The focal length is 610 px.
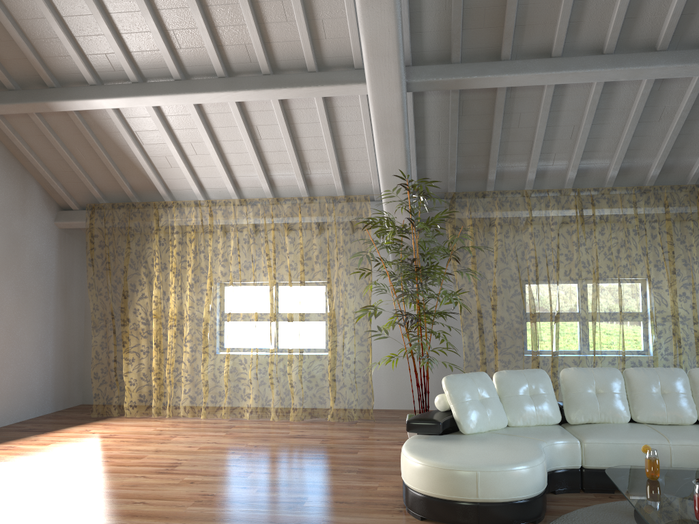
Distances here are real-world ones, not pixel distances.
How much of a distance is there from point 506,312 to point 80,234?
7793 mm

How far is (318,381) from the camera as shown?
14.1 metres

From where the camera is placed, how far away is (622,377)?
4703 mm

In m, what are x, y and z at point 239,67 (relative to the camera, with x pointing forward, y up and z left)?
(5.58, 1.80, 1.02)

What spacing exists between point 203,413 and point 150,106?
17876mm

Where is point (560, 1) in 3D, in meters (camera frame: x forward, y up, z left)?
(4.82, 2.07, -1.68)

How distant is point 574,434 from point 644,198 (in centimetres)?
840

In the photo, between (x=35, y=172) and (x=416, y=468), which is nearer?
(x=416, y=468)

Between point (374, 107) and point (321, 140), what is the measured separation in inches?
53.2

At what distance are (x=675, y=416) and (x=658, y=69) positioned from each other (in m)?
2.80

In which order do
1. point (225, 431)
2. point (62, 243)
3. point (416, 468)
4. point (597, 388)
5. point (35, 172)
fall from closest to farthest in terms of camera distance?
point (416, 468)
point (597, 388)
point (225, 431)
point (35, 172)
point (62, 243)

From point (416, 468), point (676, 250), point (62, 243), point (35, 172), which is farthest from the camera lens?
point (676, 250)

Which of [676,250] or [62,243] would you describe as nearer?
[62,243]

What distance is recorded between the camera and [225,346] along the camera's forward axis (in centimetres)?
1548

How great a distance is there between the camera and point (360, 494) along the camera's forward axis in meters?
4.17

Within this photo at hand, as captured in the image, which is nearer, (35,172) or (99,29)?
(99,29)

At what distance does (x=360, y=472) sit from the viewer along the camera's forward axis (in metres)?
4.72

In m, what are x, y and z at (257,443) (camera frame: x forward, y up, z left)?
(5.73, -1.72, 0.87)

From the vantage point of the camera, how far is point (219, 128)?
632 cm

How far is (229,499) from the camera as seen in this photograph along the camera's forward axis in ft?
13.4

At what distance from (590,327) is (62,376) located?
919 centimetres

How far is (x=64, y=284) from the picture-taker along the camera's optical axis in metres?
7.80

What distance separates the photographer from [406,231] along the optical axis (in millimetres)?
5504
